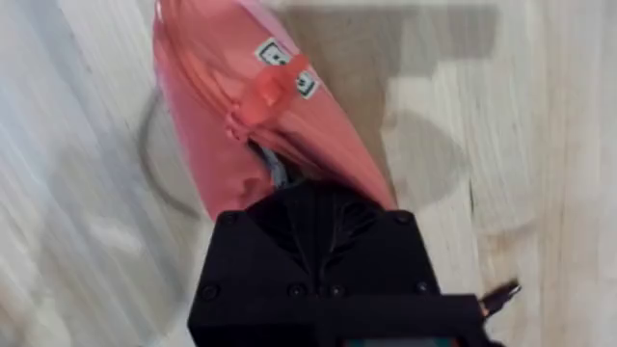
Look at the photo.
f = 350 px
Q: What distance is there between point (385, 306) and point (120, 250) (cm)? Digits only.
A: 24.1
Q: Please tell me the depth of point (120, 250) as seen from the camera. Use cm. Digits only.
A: 27.8
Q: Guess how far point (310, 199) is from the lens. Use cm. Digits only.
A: 17.3
